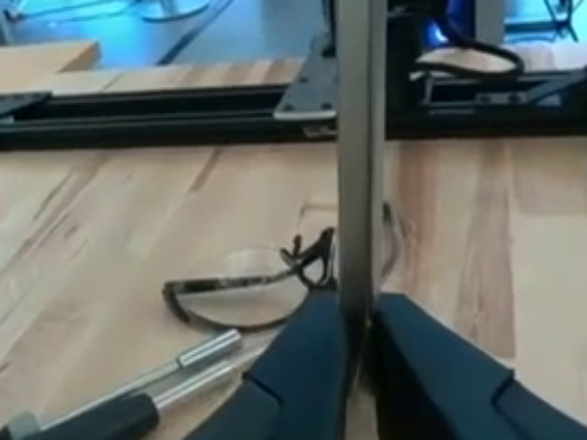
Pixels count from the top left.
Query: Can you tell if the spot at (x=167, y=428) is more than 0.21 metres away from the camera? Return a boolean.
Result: true
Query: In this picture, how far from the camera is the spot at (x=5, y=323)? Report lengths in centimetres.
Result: The spot at (x=5, y=323) sits 40.3 centimetres from the camera.
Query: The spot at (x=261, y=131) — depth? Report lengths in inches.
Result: From the lens, the spot at (x=261, y=131) is about 21.6 inches away.
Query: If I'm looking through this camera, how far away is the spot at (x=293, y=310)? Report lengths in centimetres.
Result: Relative to the camera, the spot at (x=293, y=310) sits at a depth of 37.5 centimetres.
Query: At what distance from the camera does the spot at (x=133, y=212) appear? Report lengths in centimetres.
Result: The z-distance from the camera to the spot at (x=133, y=212) is 49.0 centimetres.
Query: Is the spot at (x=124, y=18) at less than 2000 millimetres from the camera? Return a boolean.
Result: false
